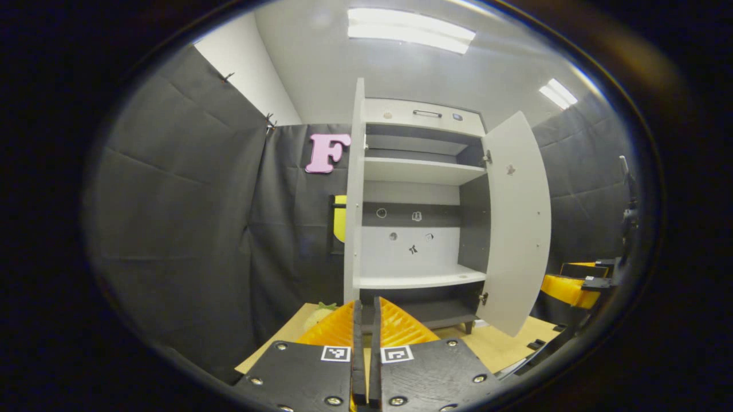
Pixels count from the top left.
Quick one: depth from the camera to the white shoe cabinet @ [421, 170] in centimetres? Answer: 67.2cm
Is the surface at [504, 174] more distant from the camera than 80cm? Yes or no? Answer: no
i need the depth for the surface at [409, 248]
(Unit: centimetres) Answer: 86.2cm
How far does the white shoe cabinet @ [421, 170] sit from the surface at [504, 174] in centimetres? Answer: 32.3cm
